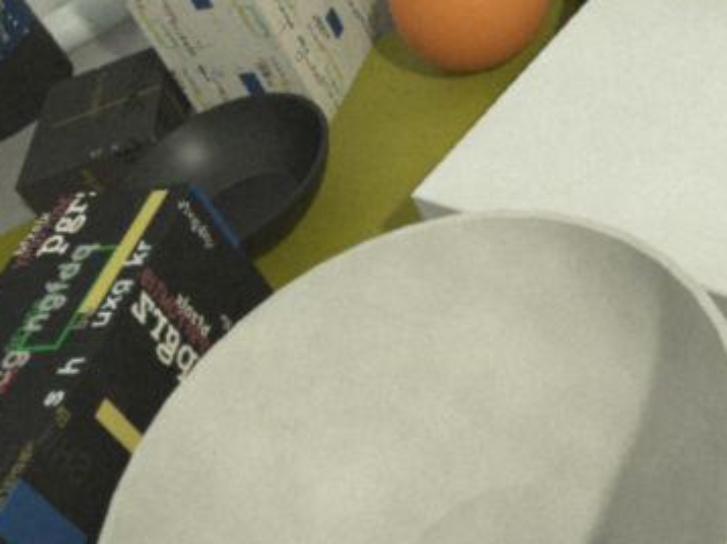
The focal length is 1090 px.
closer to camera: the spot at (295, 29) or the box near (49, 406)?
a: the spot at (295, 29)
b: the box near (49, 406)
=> b
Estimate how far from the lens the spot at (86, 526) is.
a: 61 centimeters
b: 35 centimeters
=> b
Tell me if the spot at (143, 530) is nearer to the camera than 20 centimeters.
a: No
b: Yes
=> a
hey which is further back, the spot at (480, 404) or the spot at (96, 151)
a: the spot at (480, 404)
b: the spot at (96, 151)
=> b
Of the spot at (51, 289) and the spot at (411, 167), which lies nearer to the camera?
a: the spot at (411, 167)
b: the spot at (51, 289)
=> b
